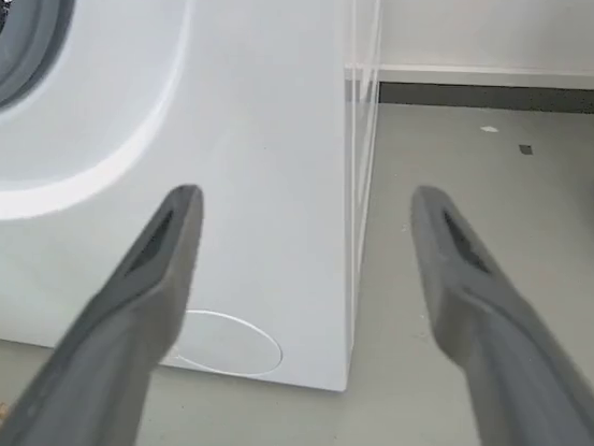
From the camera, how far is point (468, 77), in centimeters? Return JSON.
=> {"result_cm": 80.1}
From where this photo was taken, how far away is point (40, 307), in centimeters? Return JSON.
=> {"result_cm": 50.5}
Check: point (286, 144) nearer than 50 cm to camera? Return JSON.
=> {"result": true}
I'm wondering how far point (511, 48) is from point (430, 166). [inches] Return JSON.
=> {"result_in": 8.3}
